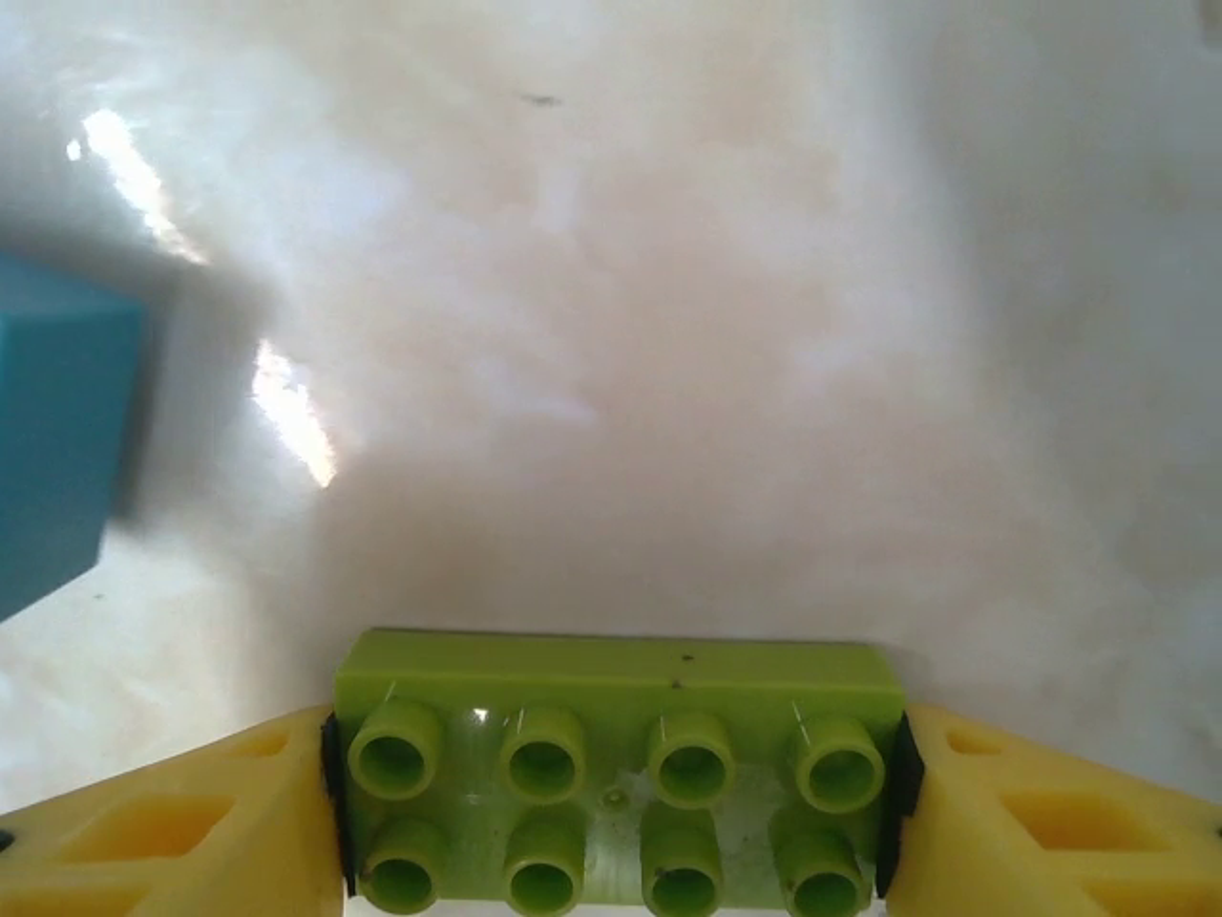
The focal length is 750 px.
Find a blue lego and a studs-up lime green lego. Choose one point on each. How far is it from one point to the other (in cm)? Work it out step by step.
Blue lego: pixel (69, 335), depth ≈ 6.7 cm
Studs-up lime green lego: pixel (684, 778), depth ≈ 8.3 cm
Gap in the image plane ≈ 7.3 cm
Depth gap = 8.3 - 6.7 = 1.6 cm
Distance = sqrt(gap in the image plane^2 + depth gap^2) = sqrt(7.3^2 + 1.6^2) = 7.5 cm
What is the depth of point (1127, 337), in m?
0.082
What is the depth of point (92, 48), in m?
0.075
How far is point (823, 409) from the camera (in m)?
0.085
